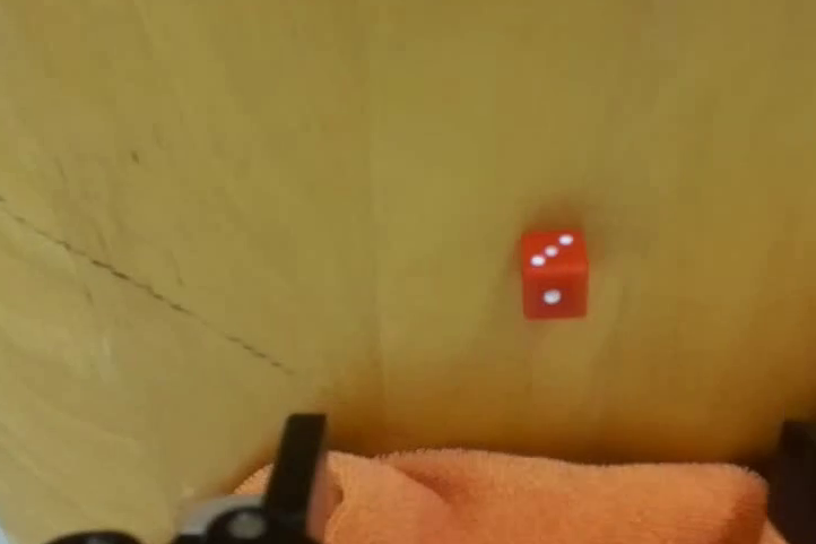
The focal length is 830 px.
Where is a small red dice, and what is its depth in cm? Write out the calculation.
Pixel: (554, 275)
Opposite edges: (552, 229), (555, 319)
Apparent span = sqrt((555 - 552)**2 + (319 - 229)**2) = 90 px
Actual span ~ 2.3 cm
Depth = focal length * actual span / apparent span = 830 * 2.3 / 90 = 21.2 cm
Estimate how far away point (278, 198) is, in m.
0.199
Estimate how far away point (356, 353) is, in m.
0.233
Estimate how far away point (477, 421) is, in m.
0.250
